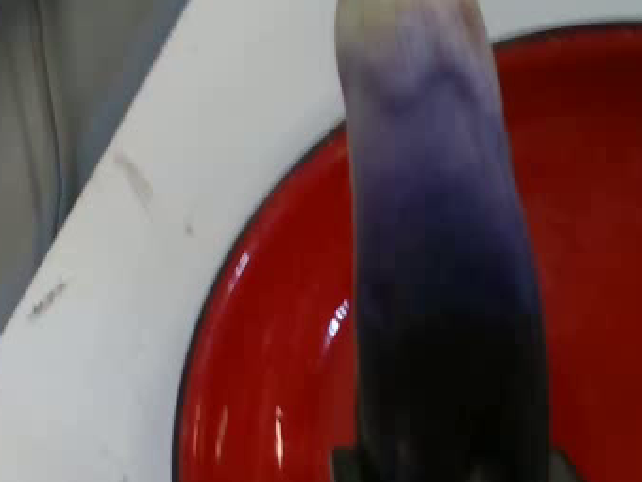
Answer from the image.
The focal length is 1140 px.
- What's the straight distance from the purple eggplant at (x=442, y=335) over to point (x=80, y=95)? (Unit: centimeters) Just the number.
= 43
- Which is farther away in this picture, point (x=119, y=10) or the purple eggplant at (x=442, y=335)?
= point (x=119, y=10)
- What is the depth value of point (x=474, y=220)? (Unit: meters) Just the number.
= 0.15
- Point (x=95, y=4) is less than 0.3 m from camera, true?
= nope
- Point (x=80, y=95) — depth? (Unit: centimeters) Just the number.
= 55
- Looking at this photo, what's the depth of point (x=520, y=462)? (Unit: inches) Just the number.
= 6
